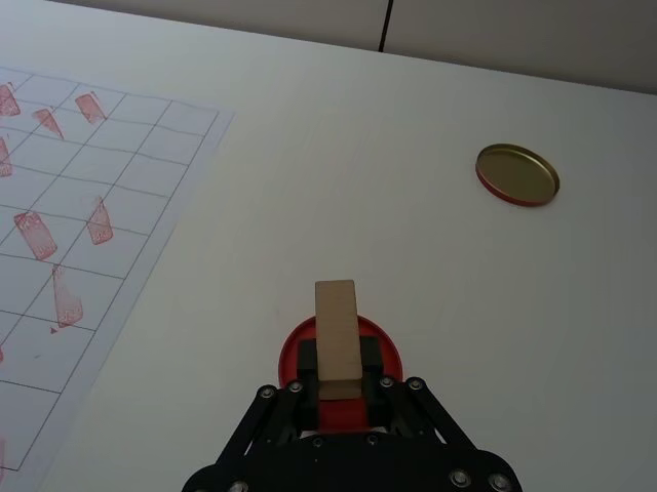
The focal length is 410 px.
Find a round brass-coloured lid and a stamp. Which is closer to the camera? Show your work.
Round brass-coloured lid: at (517, 173), depth: about 31.3 cm
Stamp: at (338, 331), depth: about 16.8 cm
Compare the depths: 16.8 < 31.3
Closer to the camera: stamp
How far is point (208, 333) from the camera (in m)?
0.222
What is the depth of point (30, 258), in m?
0.235
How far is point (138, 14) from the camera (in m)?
0.392
